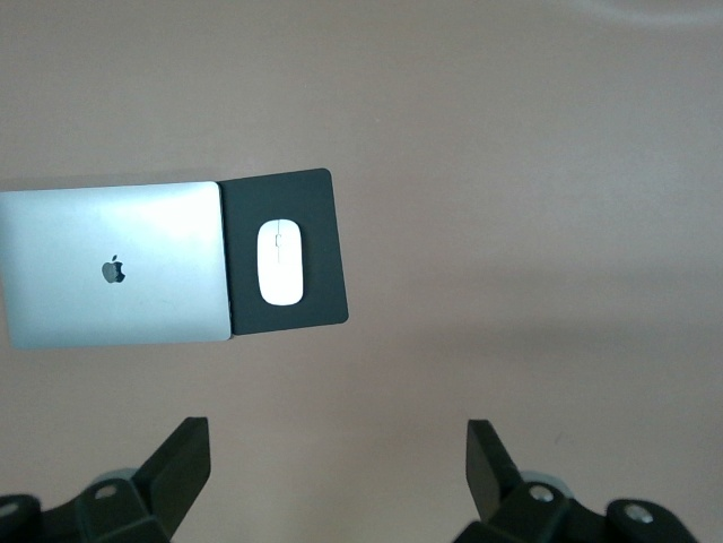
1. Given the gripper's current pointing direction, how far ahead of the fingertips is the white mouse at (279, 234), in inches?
16.4 in along the approach axis.
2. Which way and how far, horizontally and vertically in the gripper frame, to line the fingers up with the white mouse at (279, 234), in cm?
Move 10.2 cm left and 8.0 cm up.
